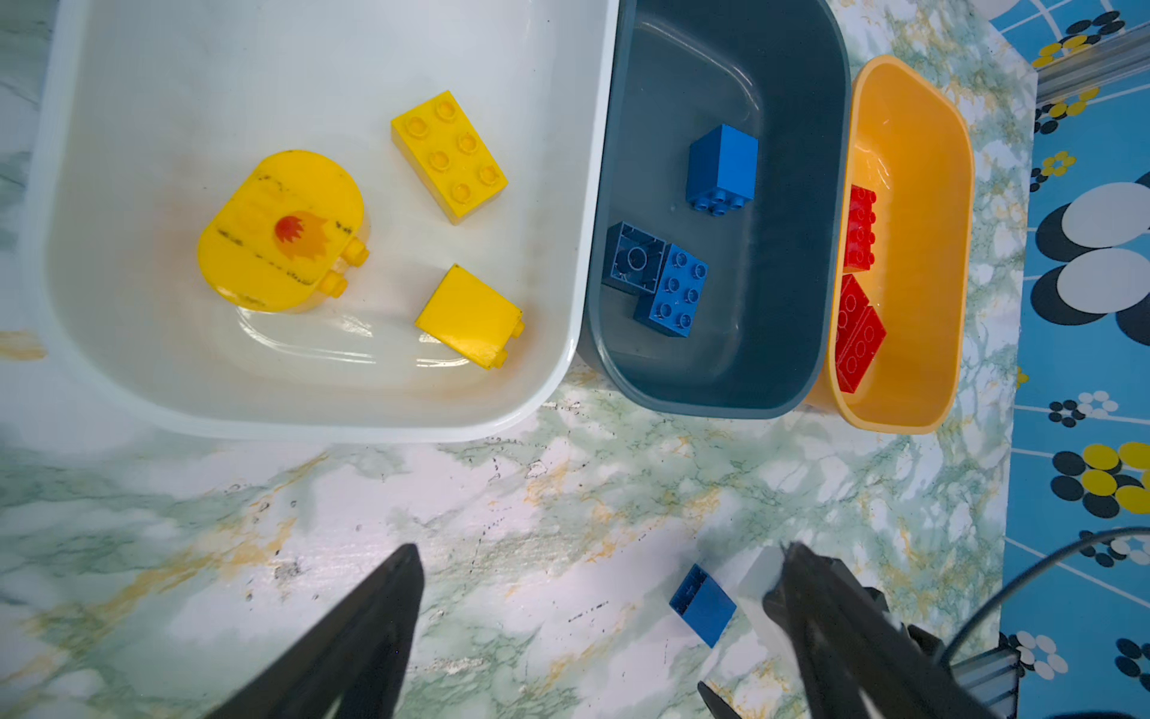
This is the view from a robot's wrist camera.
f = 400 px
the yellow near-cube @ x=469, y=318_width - 3.9 cm
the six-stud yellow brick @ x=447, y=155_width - 3.4 cm
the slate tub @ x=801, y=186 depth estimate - 27.4 cm
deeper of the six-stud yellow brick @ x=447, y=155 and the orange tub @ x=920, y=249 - the orange tub
